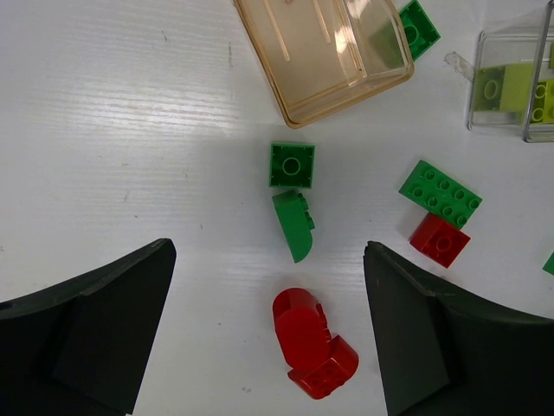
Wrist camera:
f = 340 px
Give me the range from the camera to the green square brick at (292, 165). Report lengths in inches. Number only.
9.7
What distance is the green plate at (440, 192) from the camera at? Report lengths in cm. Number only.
27.4
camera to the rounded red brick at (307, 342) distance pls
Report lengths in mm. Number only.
277
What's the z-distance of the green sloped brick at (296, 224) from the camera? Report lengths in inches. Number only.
9.8
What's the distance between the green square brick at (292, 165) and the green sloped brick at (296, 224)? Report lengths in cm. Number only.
4.3
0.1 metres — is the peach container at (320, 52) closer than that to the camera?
no
